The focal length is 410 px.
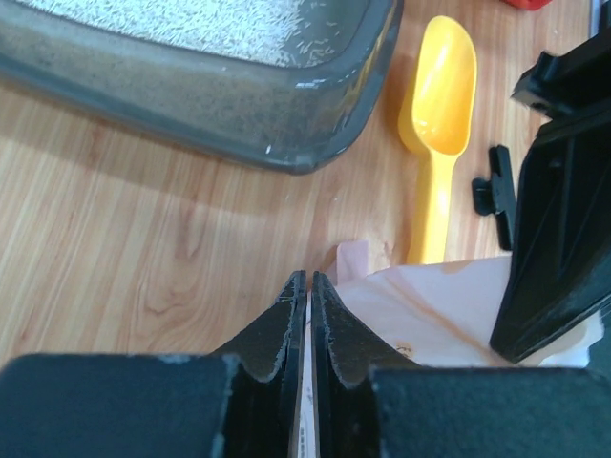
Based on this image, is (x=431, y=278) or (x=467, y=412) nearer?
(x=467, y=412)

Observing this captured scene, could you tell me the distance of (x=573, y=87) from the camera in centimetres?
13.9

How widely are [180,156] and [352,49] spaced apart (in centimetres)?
15.2

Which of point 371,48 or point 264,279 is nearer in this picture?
point 371,48

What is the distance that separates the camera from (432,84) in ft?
1.143

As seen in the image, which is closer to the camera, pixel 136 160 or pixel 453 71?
pixel 136 160

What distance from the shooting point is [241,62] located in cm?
21.5

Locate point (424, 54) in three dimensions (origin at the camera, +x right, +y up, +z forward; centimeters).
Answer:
(9.7, 14.3, 33.6)

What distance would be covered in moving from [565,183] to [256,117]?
0.523ft

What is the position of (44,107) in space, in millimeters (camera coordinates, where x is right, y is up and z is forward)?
(-183, 85, 291)

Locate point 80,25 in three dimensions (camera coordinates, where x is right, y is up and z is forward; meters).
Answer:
(-0.116, 0.105, 0.213)

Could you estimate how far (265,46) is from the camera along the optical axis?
0.341 meters

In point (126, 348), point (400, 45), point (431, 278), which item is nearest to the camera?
point (431, 278)

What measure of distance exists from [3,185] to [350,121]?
0.234m

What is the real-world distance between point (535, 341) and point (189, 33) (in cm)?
31.4

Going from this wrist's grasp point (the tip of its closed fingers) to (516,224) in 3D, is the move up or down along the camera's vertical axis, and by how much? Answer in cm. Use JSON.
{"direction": "up", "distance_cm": 2.1}

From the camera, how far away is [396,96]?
0.374 metres

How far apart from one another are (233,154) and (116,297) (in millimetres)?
128

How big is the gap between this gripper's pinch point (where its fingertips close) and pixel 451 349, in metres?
0.066

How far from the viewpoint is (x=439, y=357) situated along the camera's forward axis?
0.163 m

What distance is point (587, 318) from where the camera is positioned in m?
0.128

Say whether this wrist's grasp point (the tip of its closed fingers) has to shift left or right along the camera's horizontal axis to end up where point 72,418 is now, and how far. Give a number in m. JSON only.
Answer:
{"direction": "left", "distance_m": 0.019}

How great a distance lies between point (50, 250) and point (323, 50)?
0.864ft

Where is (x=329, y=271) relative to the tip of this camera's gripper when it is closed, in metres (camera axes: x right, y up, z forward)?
(0.018, -0.015, 0.175)

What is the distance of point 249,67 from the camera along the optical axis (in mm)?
214

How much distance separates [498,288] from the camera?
0.167 metres

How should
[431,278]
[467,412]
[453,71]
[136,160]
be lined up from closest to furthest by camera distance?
[467,412], [431,278], [136,160], [453,71]
